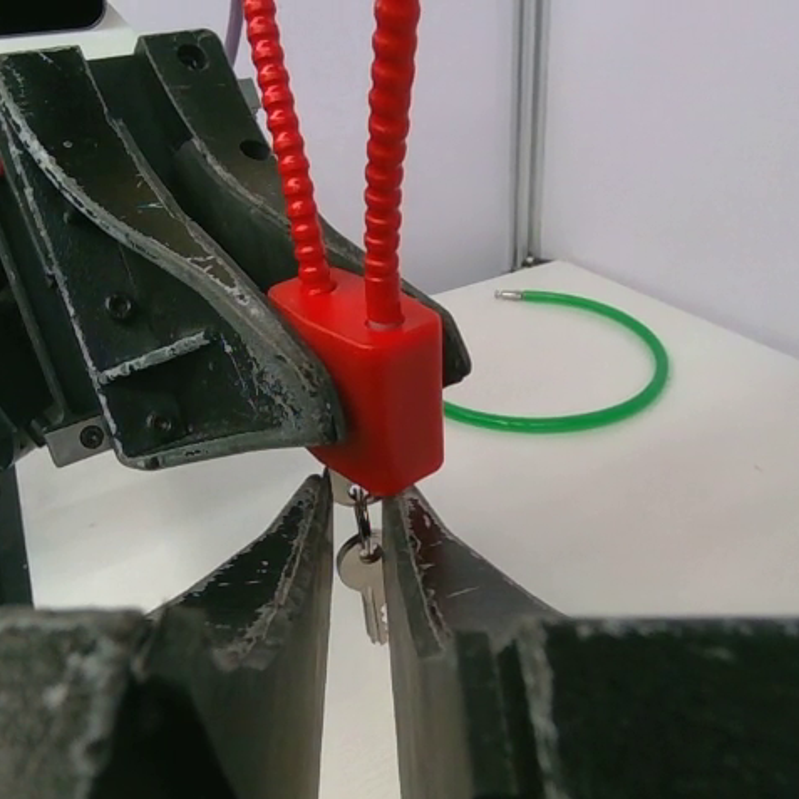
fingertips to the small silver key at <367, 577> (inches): 0.7
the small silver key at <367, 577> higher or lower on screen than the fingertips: lower
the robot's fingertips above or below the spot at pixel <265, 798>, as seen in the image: above
